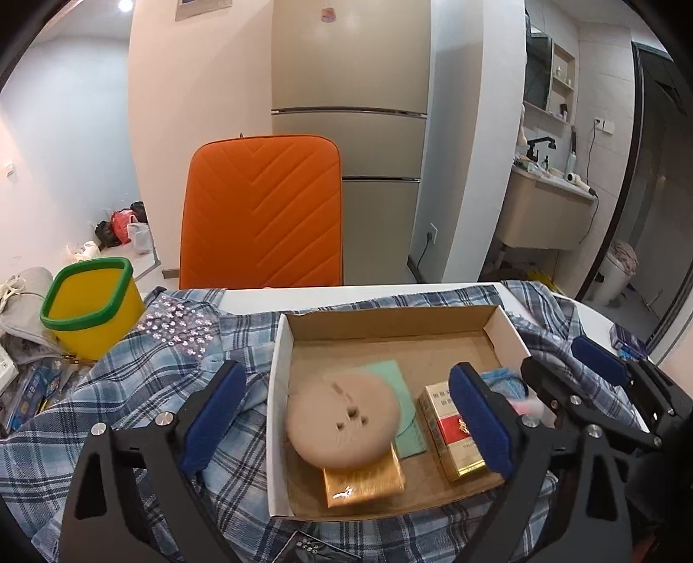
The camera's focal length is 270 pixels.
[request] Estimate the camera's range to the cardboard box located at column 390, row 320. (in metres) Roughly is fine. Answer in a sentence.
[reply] In camera coordinates, the cardboard box located at column 390, row 320 has a depth of 0.27 m.
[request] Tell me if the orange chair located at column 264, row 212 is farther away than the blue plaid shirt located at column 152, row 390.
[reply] Yes.
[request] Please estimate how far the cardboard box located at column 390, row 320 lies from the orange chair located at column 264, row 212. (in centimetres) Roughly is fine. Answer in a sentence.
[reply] In the real scene, the cardboard box located at column 390, row 320 and the orange chair located at column 264, row 212 are separated by 35 cm, point to point.
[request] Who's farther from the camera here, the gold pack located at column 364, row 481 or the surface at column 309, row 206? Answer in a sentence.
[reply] From the camera's viewpoint, the farther of the gold pack located at column 364, row 481 and the surface at column 309, row 206 is the surface at column 309, row 206.
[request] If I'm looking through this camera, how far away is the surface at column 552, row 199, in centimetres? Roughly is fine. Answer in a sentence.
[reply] Relative to the camera, the surface at column 552, row 199 sits at a depth of 101 cm.
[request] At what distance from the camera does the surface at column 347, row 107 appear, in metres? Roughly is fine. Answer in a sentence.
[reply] Measured from the camera, the surface at column 347, row 107 is 0.70 m away.
